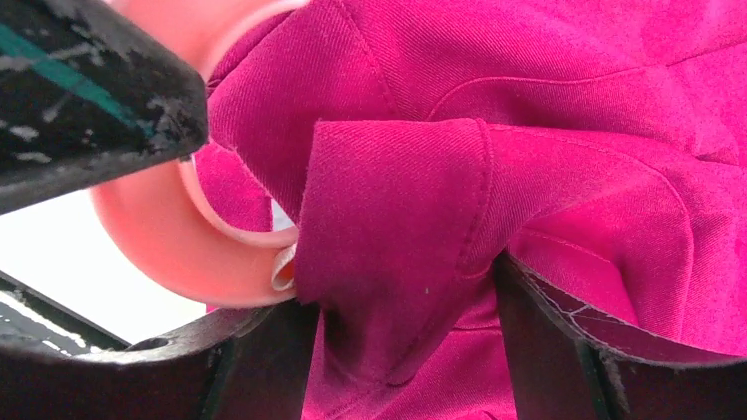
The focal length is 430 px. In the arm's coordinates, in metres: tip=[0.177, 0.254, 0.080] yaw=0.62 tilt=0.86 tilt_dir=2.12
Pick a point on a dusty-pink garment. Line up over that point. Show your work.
Dusty-pink garment: pixel (577, 117)
Where the gripper would land: (407, 262)
Error right in the picture: about 0.074 m
Error up in the picture: about 0.057 m
Picture right, in the arm's axes = (cos(yaw), sin(yaw)) = (cos(0.62), sin(0.62)) = (0.814, 0.581)
Picture up, in the arm's axes = (-sin(yaw), cos(yaw)) = (-0.581, 0.814)
Move = error right * picture right + error up * picture up = 0.074 * (0.814, 0.581) + 0.057 * (-0.581, 0.814) = (0.027, 0.089) m
New position = tip + move = (0.177, 0.254) + (0.027, 0.089) = (0.204, 0.343) m
Distance to move = sqrt(0.027^2 + 0.089^2) = 0.093 m
Already lined up (within 0.02 m)? 0.093 >= 0.02, so no
